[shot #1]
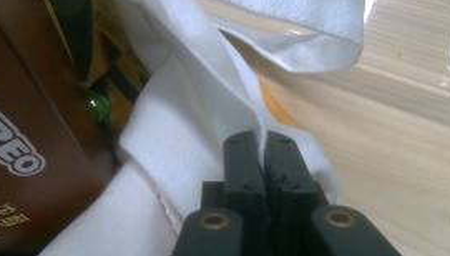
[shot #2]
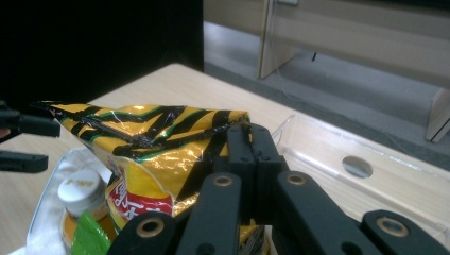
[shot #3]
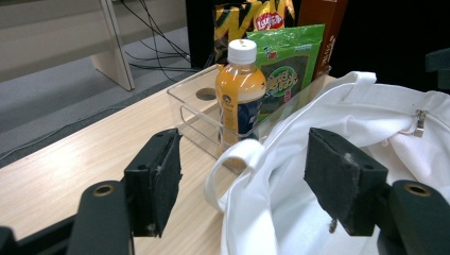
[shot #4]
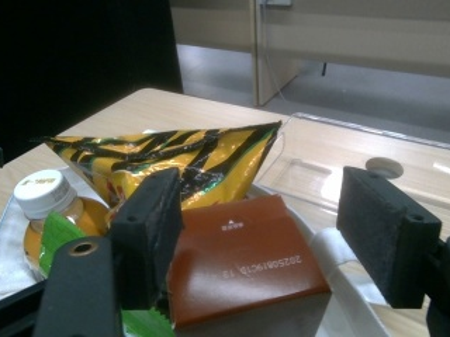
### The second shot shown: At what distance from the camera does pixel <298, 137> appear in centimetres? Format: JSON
{"answer_cm": 45.2}

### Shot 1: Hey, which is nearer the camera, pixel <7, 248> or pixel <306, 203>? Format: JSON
{"answer": "pixel <306, 203>"}

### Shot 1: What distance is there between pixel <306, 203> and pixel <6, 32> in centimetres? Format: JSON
{"answer_cm": 7.9}

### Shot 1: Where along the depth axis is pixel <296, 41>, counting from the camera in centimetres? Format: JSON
{"answer_cm": 20.6}

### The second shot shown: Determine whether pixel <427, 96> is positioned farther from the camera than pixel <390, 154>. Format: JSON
{"answer": true}

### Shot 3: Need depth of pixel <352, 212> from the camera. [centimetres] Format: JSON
{"answer_cm": 7.2}

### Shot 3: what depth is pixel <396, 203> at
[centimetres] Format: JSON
{"answer_cm": 5.8}

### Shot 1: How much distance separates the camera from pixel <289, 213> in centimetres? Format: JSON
{"answer_cm": 7.8}

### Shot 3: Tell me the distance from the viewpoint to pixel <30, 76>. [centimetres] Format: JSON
{"answer_cm": 185.4}

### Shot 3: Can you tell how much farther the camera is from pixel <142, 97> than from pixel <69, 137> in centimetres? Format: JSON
{"answer_cm": 123.6}

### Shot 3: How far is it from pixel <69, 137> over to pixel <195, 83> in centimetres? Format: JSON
{"answer_cm": 23.1}

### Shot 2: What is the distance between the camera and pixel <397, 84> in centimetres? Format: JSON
{"answer_cm": 185.5}

